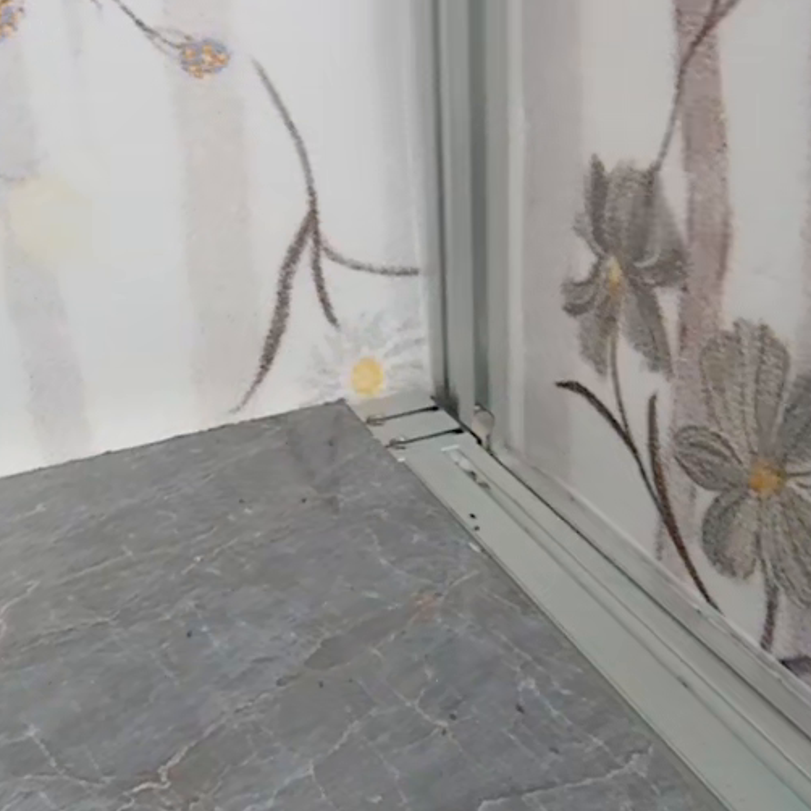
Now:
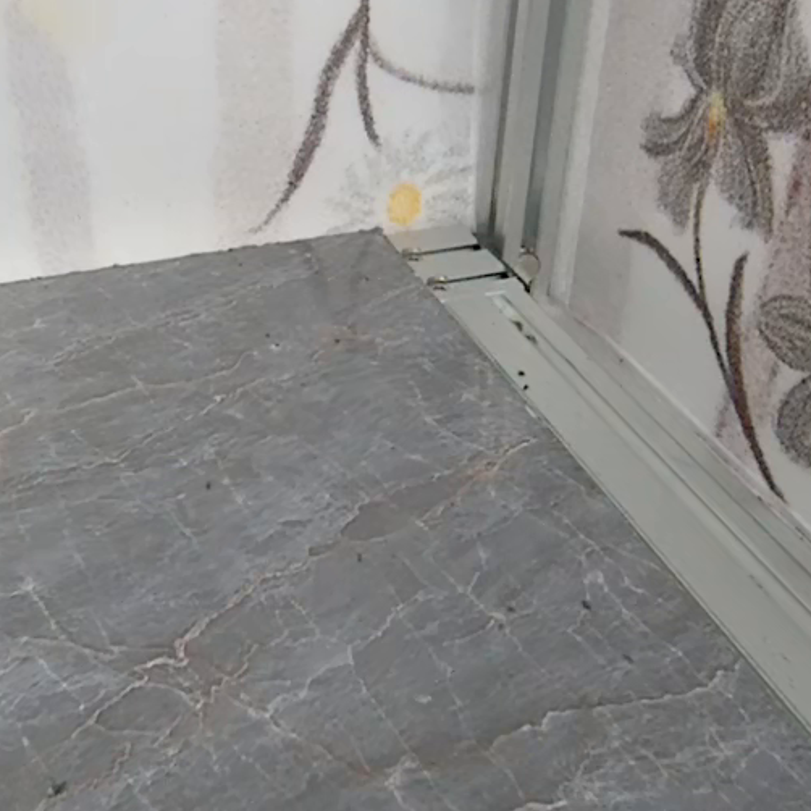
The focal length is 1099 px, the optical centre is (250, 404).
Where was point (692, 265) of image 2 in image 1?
[616, 407]
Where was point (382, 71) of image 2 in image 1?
[334, 264]
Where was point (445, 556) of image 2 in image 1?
[395, 677]
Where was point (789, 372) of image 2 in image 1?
[704, 493]
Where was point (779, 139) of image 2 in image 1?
[665, 293]
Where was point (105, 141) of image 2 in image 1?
[94, 345]
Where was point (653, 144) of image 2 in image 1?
[571, 305]
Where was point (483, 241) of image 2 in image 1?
[440, 402]
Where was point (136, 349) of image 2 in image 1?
[126, 523]
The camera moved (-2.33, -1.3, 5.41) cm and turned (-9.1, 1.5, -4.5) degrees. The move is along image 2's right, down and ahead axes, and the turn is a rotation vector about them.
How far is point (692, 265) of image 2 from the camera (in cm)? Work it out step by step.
In image 1: (616, 407)
Lens distortion: small, but non-square pixels can throw off triangulation
Depth: about 44.7 cm
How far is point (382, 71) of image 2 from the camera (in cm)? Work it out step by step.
In image 1: (334, 264)
Lens distortion: small, but non-square pixels can throw off triangulation
Depth: about 52.3 cm
